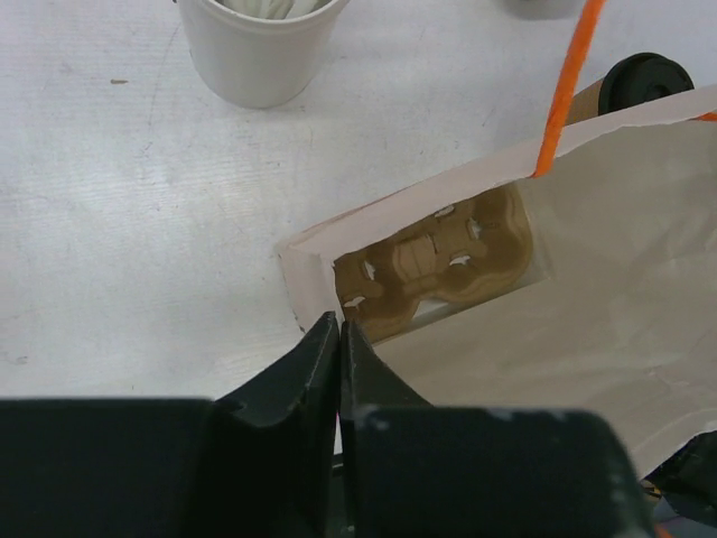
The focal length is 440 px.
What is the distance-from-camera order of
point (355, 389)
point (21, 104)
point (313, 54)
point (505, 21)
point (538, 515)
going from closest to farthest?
point (538, 515), point (355, 389), point (313, 54), point (21, 104), point (505, 21)

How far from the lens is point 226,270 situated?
1.230 ft

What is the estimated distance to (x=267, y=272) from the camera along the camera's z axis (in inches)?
15.10

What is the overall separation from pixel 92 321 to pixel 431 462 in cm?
38.8

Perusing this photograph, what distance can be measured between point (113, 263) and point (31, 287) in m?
0.062

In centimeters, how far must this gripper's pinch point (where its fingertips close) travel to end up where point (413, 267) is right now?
23.6

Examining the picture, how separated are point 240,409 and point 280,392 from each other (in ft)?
0.039

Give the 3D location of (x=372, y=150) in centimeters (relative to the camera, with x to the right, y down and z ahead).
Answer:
(1.5, -11.2, 39.9)

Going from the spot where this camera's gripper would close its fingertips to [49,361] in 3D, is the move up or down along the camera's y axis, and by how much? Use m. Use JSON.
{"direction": "down", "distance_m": 0.052}

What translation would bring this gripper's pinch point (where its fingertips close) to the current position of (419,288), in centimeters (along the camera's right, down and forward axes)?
(6.0, -0.5, 23.1)

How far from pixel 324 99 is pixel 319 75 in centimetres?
2.0

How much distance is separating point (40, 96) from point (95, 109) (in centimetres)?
3.8

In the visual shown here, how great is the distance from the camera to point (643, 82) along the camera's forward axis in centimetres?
34.5

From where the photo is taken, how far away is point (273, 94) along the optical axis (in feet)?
1.129

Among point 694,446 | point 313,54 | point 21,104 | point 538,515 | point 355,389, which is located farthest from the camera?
point 694,446

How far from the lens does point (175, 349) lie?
1.210 ft

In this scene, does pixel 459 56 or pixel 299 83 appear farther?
pixel 459 56

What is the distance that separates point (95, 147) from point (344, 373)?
0.344 metres

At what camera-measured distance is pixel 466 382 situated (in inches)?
13.58

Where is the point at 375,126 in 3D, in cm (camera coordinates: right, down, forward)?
(1.8, -13.4, 39.9)

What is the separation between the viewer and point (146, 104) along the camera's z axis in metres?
0.351

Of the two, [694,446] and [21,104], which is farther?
[694,446]

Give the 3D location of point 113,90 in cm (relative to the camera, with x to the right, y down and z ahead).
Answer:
(-19.1, -14.5, 34.4)

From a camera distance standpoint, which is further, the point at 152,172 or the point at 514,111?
the point at 514,111

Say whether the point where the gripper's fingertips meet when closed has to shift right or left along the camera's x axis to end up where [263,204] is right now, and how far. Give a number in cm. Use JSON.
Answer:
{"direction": "left", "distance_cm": 7.4}

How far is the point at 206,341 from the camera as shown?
1.230 feet

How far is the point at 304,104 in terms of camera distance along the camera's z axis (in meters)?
0.381
